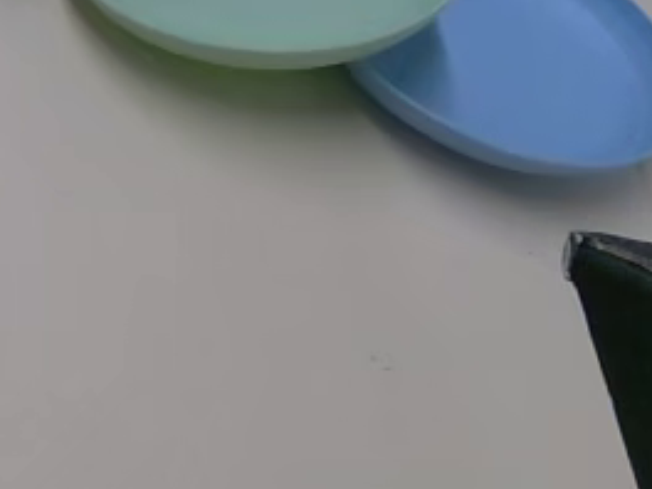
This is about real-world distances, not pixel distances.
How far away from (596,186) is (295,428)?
215 millimetres

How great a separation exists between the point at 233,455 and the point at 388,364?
0.076 metres

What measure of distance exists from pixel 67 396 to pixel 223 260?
0.285 feet

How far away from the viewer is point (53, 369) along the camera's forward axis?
1.013 ft

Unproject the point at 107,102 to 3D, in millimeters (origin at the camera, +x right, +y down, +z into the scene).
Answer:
(-91, -59, 394)

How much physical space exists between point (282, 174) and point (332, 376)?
3.73 inches

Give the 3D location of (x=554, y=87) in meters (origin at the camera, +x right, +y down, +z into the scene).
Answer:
(0.111, -0.079, 0.508)

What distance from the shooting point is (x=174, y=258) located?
359 millimetres

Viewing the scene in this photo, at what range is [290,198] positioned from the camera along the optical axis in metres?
0.399

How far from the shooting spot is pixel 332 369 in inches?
13.96

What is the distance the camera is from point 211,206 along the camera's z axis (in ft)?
1.252

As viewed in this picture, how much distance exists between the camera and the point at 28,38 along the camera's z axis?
397 mm

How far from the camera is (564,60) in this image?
1.727 ft

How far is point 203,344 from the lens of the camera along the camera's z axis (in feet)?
1.113

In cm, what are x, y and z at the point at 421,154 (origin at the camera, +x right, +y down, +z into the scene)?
(4.0, -4.1, 44.5)

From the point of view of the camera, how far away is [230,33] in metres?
0.419
